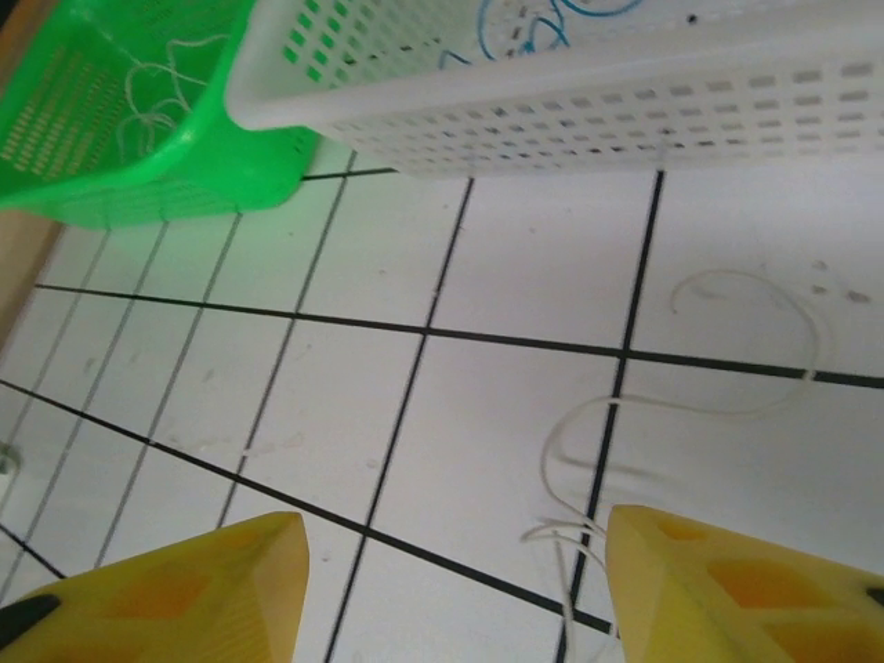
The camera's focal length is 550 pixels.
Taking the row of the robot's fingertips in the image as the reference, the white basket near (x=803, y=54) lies above it.
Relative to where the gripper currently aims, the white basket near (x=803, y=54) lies 7.8 cm to the right and 7.5 cm up.
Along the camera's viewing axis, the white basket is 12.0 cm out.
